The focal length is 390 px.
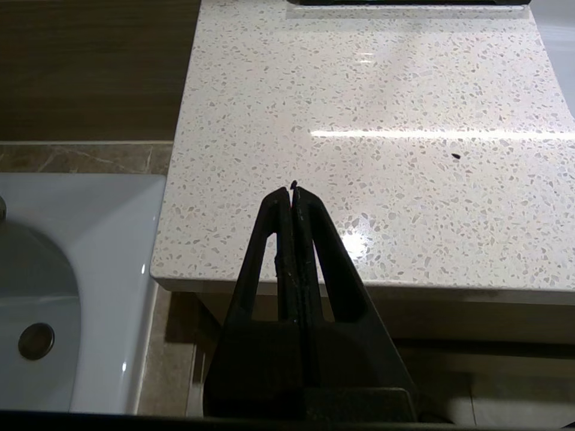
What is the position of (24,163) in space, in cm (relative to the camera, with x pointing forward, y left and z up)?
(60.1, 42.9, 8.6)

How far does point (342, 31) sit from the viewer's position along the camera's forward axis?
37.3 cm

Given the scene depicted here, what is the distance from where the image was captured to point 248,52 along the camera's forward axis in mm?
360

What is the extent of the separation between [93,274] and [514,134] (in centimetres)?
49.3

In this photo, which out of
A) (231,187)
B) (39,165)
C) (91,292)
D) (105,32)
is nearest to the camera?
(231,187)

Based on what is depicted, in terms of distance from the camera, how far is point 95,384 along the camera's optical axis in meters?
0.44

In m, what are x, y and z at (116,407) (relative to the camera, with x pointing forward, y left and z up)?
(0.429, 0.196, -0.220)

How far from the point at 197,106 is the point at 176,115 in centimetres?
26.3

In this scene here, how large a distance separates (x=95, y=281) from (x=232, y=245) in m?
0.32

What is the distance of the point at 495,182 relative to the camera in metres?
0.30

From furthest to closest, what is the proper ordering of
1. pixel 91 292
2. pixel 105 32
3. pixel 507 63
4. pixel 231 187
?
1. pixel 91 292
2. pixel 105 32
3. pixel 507 63
4. pixel 231 187

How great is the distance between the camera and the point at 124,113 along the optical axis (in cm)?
56.5

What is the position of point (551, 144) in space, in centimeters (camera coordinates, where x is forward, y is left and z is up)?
(31.2, -20.0, 5.4)

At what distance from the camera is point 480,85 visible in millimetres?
341

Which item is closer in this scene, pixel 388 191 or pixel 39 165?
pixel 388 191

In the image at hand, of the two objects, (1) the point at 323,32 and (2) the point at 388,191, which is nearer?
(2) the point at 388,191

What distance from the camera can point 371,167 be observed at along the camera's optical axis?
303mm

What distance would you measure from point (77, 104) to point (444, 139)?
49.6 cm

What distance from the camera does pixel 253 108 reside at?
13.01 inches

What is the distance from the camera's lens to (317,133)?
1.045 feet

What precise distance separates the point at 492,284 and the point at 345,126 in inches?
6.20

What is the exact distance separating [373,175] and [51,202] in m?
0.48
